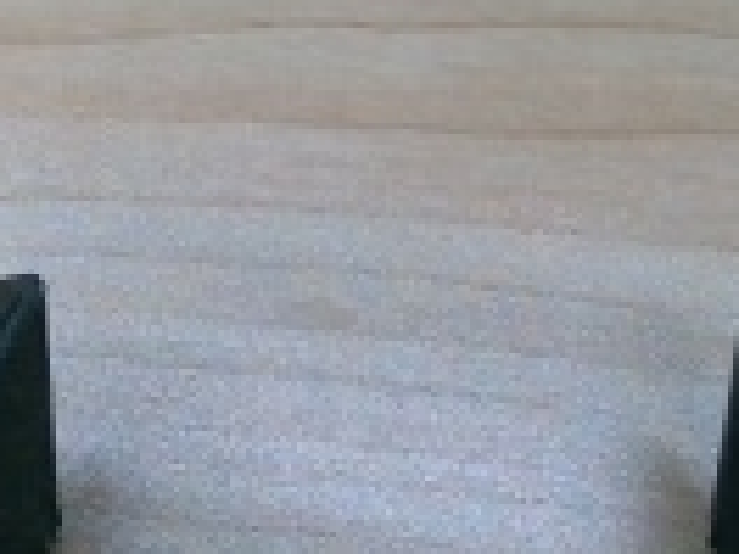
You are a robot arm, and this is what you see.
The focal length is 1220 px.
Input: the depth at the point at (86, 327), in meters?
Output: 0.116m.
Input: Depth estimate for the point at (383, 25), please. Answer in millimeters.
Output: 138mm.
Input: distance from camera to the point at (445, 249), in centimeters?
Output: 12.3cm.
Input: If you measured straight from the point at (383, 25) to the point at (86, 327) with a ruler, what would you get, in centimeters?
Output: 4.9cm.
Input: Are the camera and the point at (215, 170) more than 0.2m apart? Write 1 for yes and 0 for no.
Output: 0
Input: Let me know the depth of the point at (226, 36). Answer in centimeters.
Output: 13.5cm.
